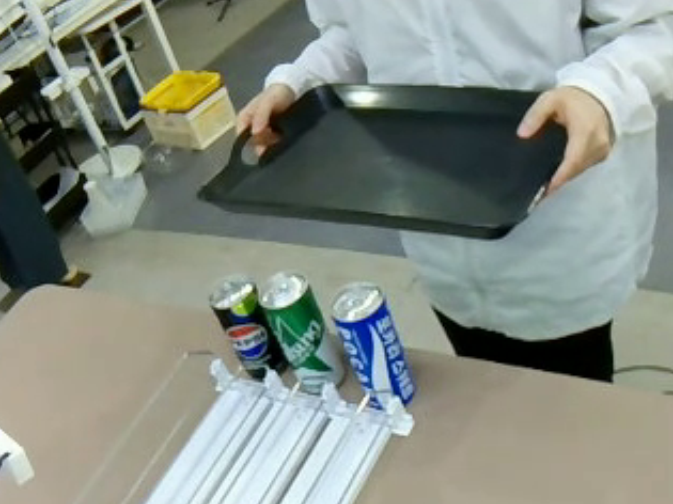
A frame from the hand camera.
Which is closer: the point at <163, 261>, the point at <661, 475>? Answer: The point at <661, 475>
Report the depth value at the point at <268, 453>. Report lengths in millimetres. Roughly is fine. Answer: 756 millimeters
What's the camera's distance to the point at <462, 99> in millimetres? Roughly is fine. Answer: 773 millimeters
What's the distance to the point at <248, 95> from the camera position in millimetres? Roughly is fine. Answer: 3544 millimeters
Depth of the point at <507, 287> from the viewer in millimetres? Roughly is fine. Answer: 923 millimeters
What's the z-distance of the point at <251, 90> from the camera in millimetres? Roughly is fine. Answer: 3593 millimeters
